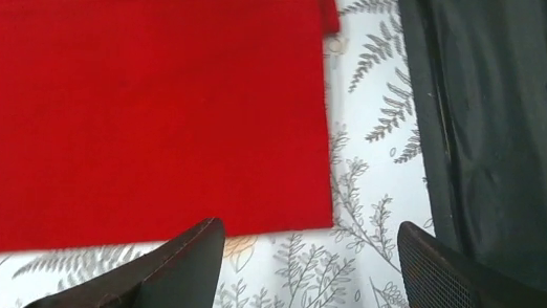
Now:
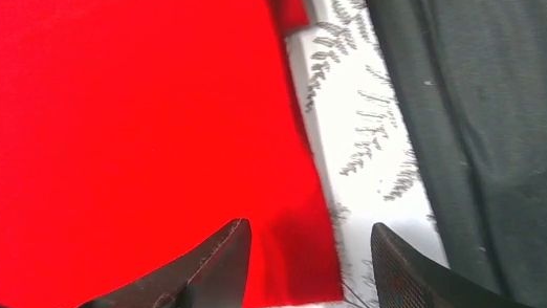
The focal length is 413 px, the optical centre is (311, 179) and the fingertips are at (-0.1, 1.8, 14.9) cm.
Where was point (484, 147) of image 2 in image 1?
[465, 138]
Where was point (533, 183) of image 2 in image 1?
[493, 167]
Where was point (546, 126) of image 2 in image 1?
[504, 132]
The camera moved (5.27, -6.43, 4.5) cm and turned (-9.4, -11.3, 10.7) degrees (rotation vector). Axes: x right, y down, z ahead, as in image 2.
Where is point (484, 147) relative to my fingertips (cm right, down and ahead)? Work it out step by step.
Same point in image 1: (465, 138)
Lens distortion: small
Corrected for the turn = (465, 138) rotated by (9.4, 11.3, -10.7) degrees = (556, 19)
Disparity in y = 19 - 147 = -128 px
Pixels from centre = 19 - 179 = -160 px
Depth = (focal length * move down - pixels from centre * move ahead) / disparity = (413 * (-6.43) - (-160) * 4.5) / (-128) = (-2655.59 - (-720)) / (-128) = -1935.59 / (-128) = 15.1 cm
Right of the camera = (x - centre x) * depth / focal length = (484 - 311) * 15.1 / 413 = 6.3 cm
Down from the camera = (y - centre y) * depth / focal length = (147 - 179) * 15.1 / 413 = -1.2 cm
Offset = (right, down, depth) - fingertips = (6.3, -1.2, 15.1) - (-0.1, 1.8, 14.9) = (6.4, -3.0, 0.2) cm
Is that point where the fingertips would close? no
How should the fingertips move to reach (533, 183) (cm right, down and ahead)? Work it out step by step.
Same point in image 1: (493, 167)
Lens distortion: small
Corrected for the turn = (493, 167) rotated by (9.4, 11.3, -10.7) degrees = (594, 45)
Disparity in y = 45 - 183 = -138 px
Pixels from centre = 45 - 179 = -134 px
Depth = (focal length * move down - pixels from centre * move ahead) / disparity = (413 * (-6.43) - (-134) * 4.5) / (-138) = (-2655.59 - (-603)) / (-138) = -2052.59 / (-138) = 14.9 cm
Right of the camera = (x - centre x) * depth / focal length = (533 - 311) * 14.9 / 413 = 8.0 cm
Down from the camera = (y - centre y) * depth / focal length = (183 - 179) * 14.9 / 413 = 0.1 cm
Offset = (right, down, depth) - fingertips = (8.0, 0.1, 14.9) - (-0.1, 1.8, 14.9) = (8.1, -1.7, 0.0) cm
Is that point where the fingertips would close? no
